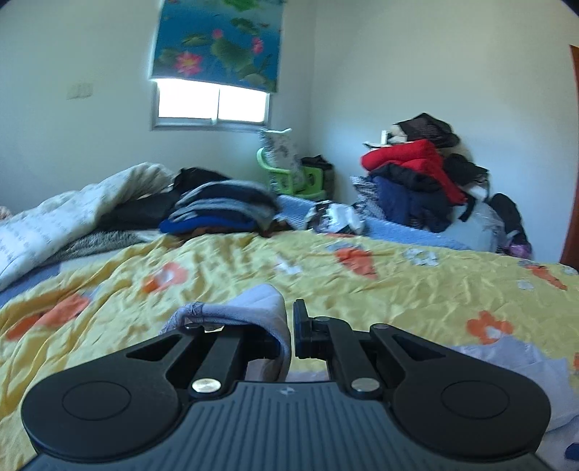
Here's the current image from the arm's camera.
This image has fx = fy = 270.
Would you say the green chair located at 286,175 or the red jacket located at 413,159 is farther from the camera?
Options: the red jacket | the green chair
the green chair
Estimate the camera's range to the spot at pixel 341,221.
Options: 0.2 meters | 0.8 meters | 0.5 meters | 0.3 meters
0.8 meters
Judge whether the spot at pixel 346,105 lies more than 4 meters away from the camera.
Options: No | Yes
No
What's the z-distance of the spot at pixel 249,74 from the camera?
Options: 2.0 meters | 3.3 meters | 5.4 meters | 1.3 meters
2.0 meters
Who is nearer to the camera, the spot at pixel 218,311 or the spot at pixel 397,319?
Options: the spot at pixel 397,319 | the spot at pixel 218,311
the spot at pixel 218,311
Say the depth of the spot at pixel 247,131.
Options: 2.2 meters | 0.9 meters | 1.4 meters
2.2 meters
If I'm looking through this camera, how far away is the spot at pixel 156,47?
Options: 1.4 meters | 2.1 meters
1.4 meters
